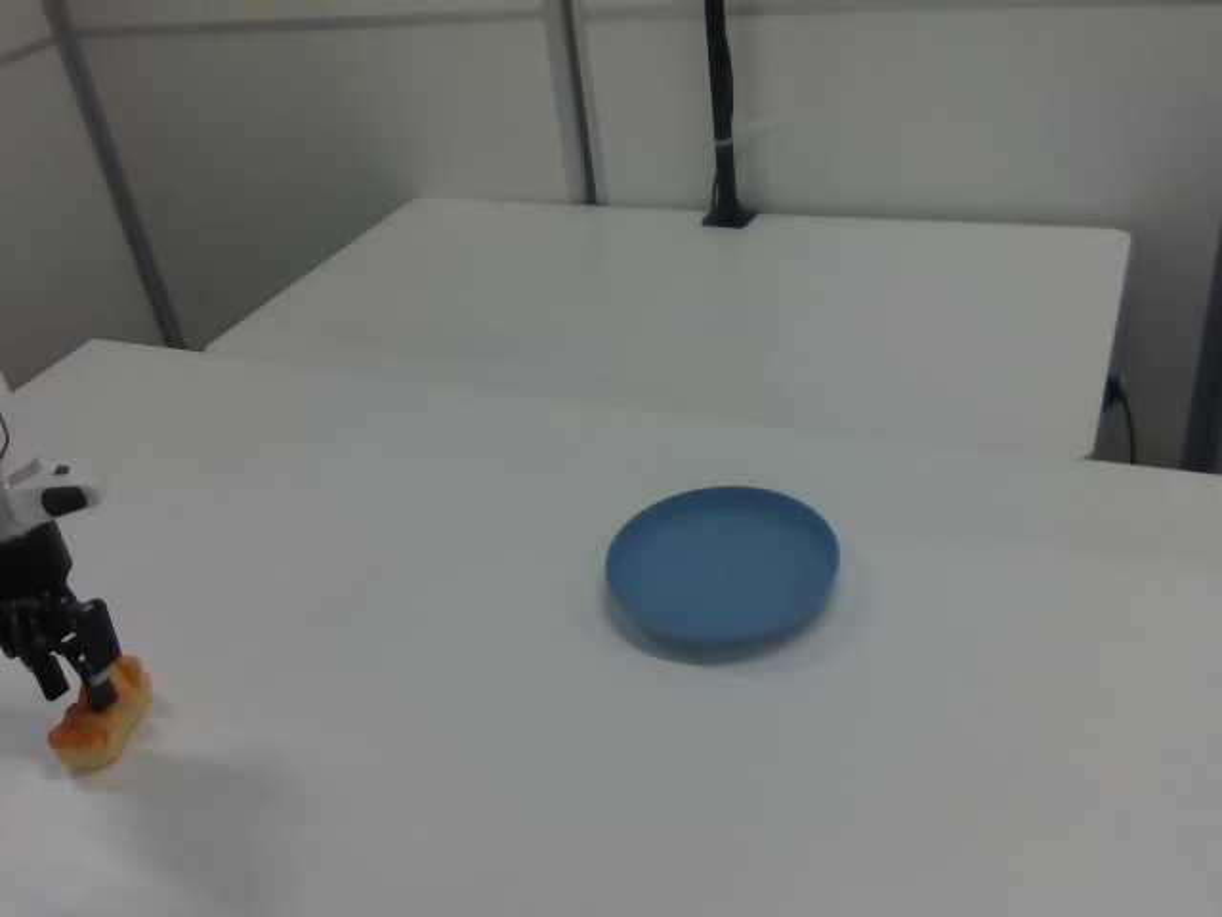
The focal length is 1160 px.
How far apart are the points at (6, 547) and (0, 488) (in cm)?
5.5
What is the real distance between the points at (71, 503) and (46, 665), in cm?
18.6
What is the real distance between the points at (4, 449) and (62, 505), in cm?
6.1
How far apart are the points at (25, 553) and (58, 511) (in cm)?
4.4
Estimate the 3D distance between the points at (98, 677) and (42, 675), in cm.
7.6
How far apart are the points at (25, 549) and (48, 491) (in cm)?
5.3
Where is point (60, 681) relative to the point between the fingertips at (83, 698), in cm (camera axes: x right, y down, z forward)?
-2.8, -1.2, 1.5
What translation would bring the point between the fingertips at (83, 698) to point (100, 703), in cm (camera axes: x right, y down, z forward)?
2.7, -0.1, -2.7
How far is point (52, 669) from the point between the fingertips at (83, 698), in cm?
4.0
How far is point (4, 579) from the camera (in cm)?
94.0
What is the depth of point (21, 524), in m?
0.931
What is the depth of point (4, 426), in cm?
92.1
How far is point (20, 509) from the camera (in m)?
0.925
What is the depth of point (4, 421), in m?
0.921
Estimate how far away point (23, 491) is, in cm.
92.4
